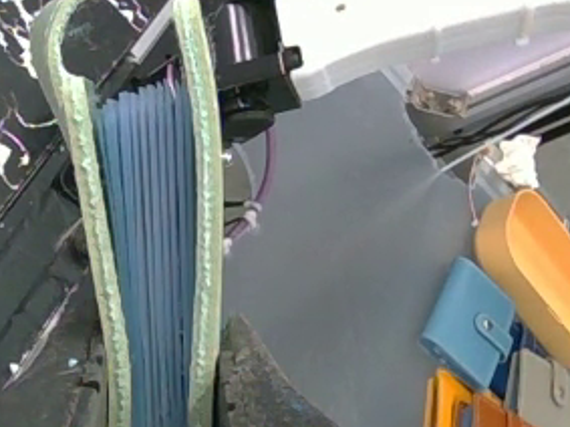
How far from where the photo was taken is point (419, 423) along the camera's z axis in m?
0.747

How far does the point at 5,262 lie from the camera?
519mm

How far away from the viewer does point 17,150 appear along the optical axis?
1.787 ft

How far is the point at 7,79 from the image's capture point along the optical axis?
21.82 inches

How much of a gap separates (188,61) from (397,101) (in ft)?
2.514

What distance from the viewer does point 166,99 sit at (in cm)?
11.0

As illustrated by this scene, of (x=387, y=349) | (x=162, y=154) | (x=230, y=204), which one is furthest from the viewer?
(x=387, y=349)

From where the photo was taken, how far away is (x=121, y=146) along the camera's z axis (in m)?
0.110

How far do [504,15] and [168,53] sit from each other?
0.832ft

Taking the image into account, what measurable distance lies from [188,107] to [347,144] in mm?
681

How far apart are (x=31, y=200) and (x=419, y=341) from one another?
1.255ft

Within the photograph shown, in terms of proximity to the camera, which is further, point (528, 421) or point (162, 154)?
point (528, 421)

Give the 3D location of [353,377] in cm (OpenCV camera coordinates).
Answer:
(5.2, 13.0, 70.5)

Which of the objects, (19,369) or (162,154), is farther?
(19,369)

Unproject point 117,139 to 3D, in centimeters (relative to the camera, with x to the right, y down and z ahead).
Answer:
(-2.2, -0.9, 11.0)

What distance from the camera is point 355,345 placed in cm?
71.9

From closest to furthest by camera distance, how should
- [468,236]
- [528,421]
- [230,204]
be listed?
[230,204]
[528,421]
[468,236]

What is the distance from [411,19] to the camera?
507 millimetres

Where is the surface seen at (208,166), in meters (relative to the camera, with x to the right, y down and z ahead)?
(-0.010, -0.006, 0.109)

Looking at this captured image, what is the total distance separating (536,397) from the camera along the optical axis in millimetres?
824

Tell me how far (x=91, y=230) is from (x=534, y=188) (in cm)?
88.9

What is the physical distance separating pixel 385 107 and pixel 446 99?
0.237 ft
